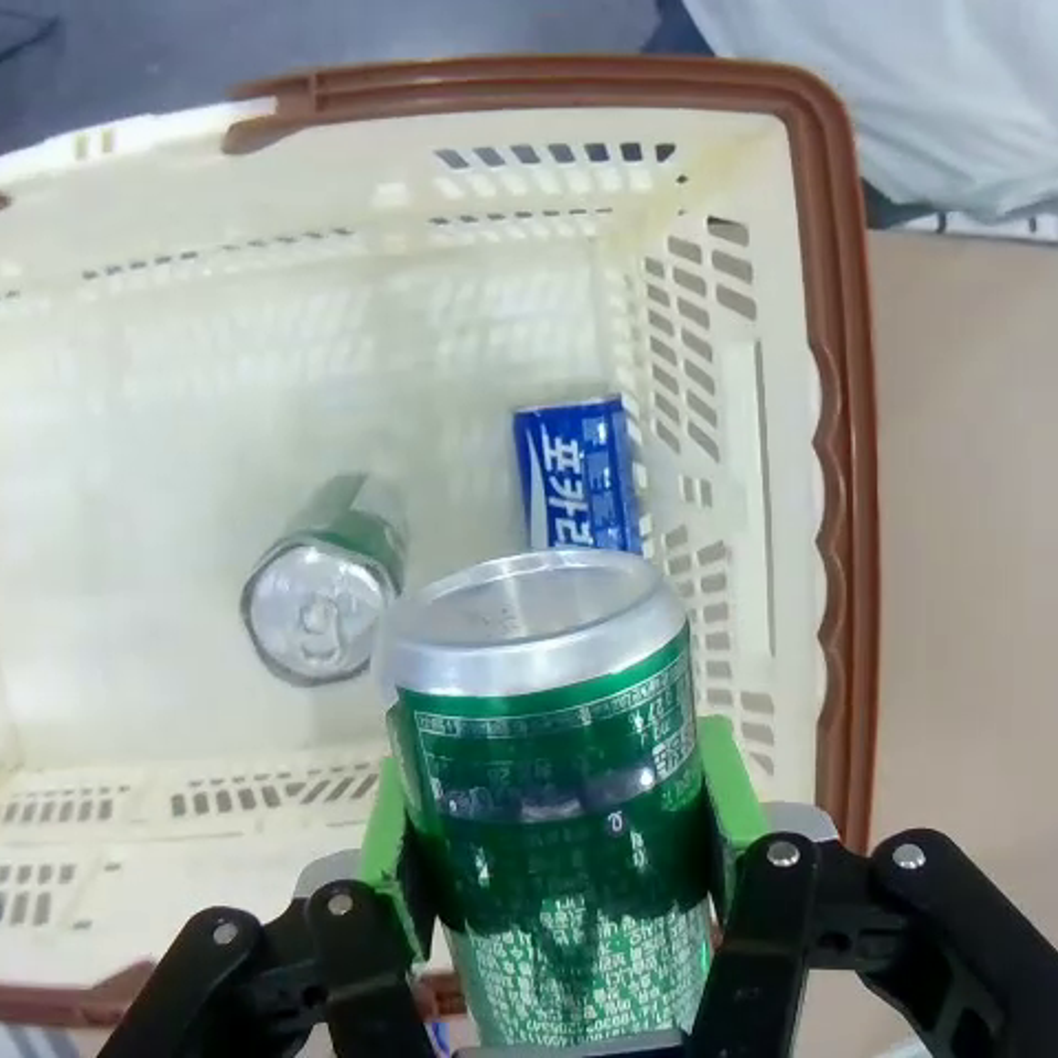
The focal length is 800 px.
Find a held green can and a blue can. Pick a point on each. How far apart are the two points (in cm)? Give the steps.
Held green can: pixel (552, 816), depth ~ 10.8 cm
Blue can: pixel (574, 470), depth ~ 34.1 cm
Offset in the image plane ~ 7.0 cm
Depth offset = 34.1 - 10.8 = 23.3 cm
Total distance = sqrt(offset in the image plane**2 + depth offset**2) = sqrt(7.0**2 + 23.3**2) = 24.3 cm
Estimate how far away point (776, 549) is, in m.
0.24
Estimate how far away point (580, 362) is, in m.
0.38
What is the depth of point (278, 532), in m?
0.37
